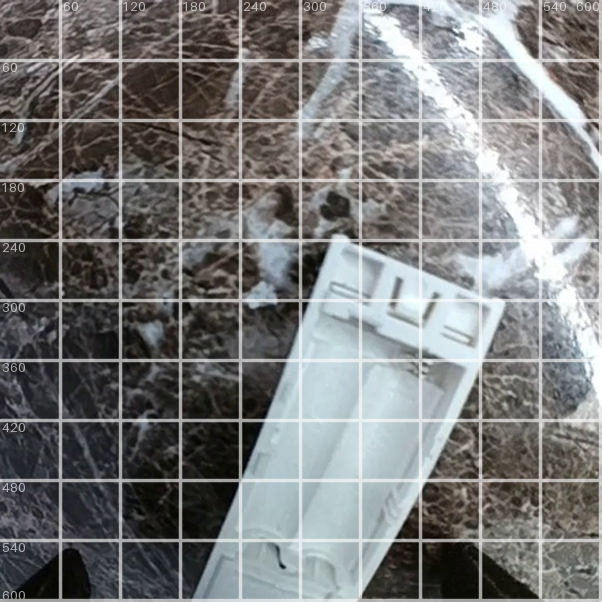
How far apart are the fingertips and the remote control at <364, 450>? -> 4 cm.
